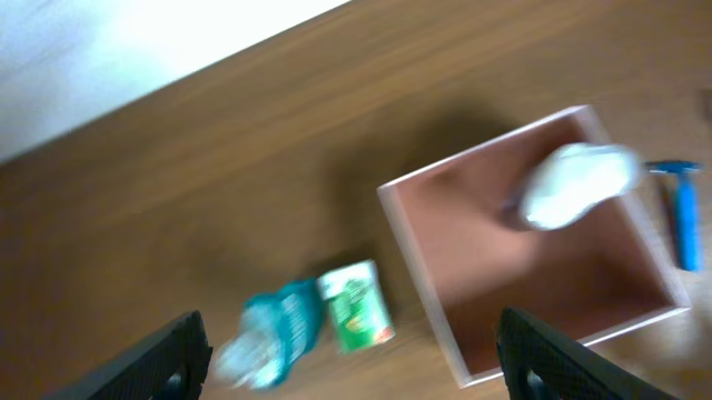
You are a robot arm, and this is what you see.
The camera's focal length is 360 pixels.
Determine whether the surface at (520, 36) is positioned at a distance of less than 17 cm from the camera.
No.
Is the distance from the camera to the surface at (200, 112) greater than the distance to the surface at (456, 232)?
Yes.
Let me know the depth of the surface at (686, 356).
36.8 cm.
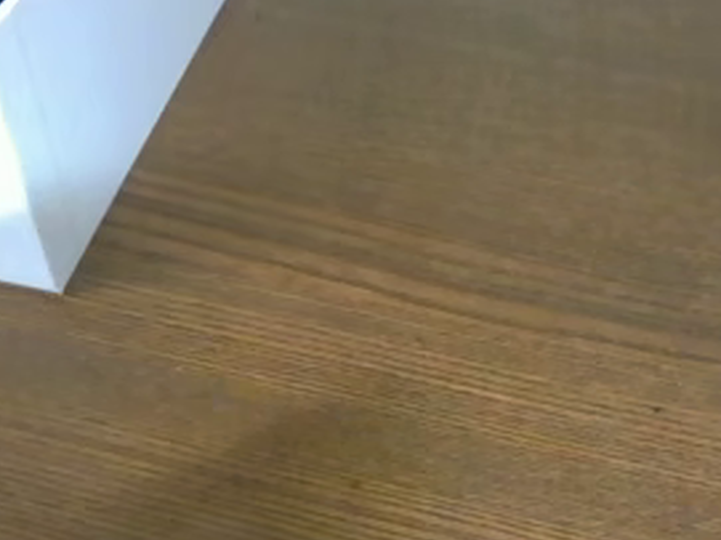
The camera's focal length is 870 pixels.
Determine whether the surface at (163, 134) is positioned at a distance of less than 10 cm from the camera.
No.
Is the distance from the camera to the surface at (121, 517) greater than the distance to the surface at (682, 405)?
No.
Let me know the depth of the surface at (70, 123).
24.2 cm.
